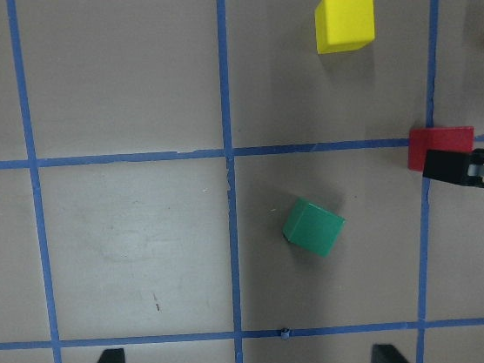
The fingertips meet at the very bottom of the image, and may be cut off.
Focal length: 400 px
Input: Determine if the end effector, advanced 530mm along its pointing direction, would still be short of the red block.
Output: No
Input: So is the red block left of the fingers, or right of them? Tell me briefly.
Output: Right.
